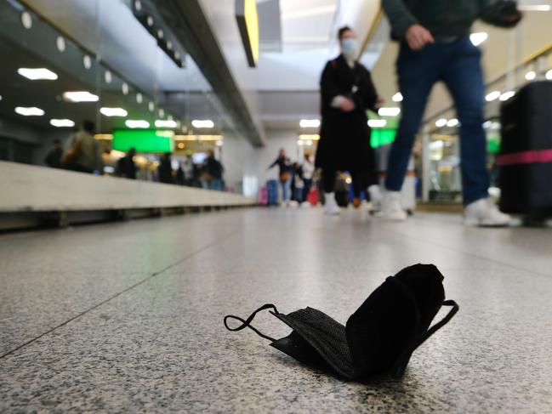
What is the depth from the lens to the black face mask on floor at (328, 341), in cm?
52.4
